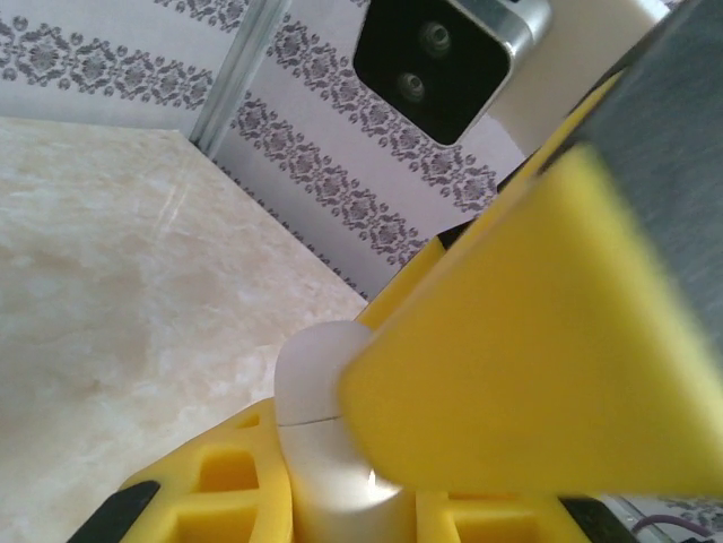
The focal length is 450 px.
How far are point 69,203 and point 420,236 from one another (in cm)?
44.4

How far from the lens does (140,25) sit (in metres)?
0.551

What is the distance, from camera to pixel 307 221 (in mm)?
735

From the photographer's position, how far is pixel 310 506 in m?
0.064

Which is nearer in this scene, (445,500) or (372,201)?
(445,500)

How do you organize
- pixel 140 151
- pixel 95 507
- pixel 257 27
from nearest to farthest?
pixel 95 507 < pixel 140 151 < pixel 257 27

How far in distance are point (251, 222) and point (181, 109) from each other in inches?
9.45

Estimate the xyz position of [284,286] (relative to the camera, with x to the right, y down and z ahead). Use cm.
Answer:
(-8.5, 1.4, 54.6)

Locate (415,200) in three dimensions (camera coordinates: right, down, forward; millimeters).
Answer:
(90, -109, 656)

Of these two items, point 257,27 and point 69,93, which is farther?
point 257,27

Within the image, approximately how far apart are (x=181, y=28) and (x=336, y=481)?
689 mm

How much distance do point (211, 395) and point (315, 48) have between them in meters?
0.539

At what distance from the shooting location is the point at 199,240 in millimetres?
518

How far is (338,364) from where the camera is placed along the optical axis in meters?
0.067

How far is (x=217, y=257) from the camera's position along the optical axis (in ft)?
1.683

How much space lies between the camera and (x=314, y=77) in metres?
0.679

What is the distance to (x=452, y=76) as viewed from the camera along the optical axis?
0.123 m

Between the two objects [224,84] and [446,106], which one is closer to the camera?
[446,106]

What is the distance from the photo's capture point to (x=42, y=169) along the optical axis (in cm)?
45.3

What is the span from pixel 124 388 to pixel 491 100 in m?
0.317

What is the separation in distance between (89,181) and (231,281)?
0.188 m

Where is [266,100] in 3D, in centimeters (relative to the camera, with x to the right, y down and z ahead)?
(-14.3, -28.4, 72.1)

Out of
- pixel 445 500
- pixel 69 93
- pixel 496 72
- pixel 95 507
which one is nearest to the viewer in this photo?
pixel 445 500
